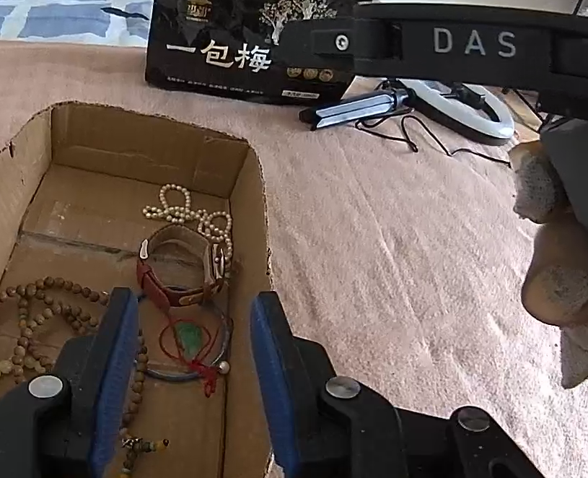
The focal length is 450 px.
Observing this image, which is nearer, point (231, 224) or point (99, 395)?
point (99, 395)

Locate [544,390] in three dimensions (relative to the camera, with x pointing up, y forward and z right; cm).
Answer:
(-14.5, 35.5, 24.3)

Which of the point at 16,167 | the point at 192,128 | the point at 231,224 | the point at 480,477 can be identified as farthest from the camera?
the point at 231,224

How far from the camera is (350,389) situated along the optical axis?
3.48 inches

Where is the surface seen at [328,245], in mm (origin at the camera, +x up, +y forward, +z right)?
(-5, 376, 29)

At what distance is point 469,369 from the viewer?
34.2 centimetres

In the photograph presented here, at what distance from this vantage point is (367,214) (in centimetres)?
42.4

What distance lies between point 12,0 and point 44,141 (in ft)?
1.484

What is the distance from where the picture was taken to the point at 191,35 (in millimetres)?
408

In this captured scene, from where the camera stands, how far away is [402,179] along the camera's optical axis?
0.487m

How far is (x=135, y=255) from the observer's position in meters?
0.295

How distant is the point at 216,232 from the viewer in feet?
1.096

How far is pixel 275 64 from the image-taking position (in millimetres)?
453

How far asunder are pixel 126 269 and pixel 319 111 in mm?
285

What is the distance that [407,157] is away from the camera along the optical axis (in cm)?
52.4

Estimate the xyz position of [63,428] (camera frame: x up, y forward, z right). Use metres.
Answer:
(-0.037, 0.070, -0.040)

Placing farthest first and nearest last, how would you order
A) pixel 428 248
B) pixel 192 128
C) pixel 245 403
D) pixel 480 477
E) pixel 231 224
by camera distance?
pixel 428 248, pixel 231 224, pixel 192 128, pixel 245 403, pixel 480 477

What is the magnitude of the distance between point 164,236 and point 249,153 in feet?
0.297

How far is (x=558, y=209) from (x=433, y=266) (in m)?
0.283

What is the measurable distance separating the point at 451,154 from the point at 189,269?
1.368 feet

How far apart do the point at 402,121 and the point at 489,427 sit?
1.797 feet

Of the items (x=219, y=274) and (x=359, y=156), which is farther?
(x=359, y=156)

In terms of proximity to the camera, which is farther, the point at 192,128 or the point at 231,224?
the point at 231,224
